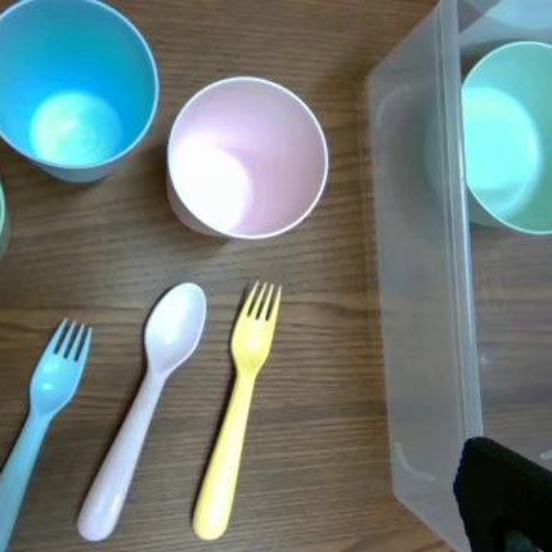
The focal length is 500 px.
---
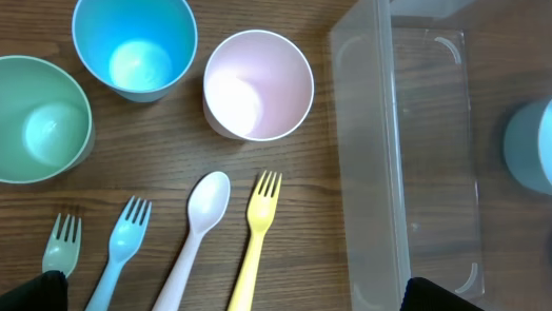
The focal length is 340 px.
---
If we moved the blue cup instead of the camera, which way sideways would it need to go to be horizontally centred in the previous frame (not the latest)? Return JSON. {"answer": "right"}
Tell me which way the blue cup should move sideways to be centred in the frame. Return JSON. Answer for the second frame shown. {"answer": "right"}
